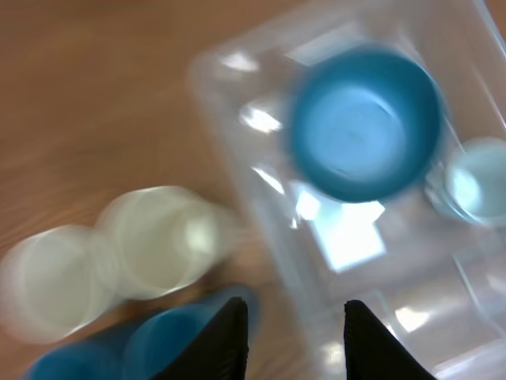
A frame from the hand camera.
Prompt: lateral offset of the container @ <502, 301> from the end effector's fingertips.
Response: 252 mm to the right.

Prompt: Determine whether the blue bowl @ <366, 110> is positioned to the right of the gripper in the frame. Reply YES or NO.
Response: YES.

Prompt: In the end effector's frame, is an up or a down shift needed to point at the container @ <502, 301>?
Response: Down.

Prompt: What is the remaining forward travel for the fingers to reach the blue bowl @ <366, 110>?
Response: 345 mm.

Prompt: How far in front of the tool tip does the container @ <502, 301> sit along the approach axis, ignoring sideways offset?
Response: 248 mm.

